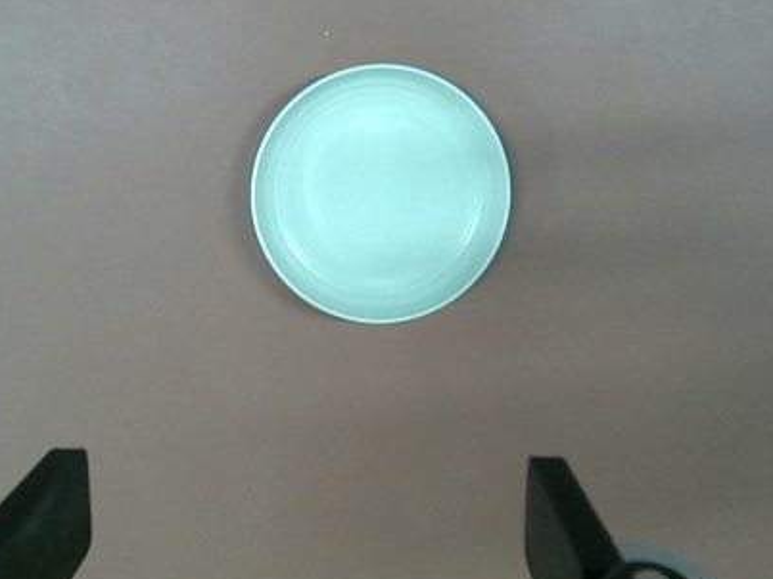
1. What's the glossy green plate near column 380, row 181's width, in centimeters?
17.9 centimeters
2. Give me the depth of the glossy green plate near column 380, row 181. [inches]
21.0 inches
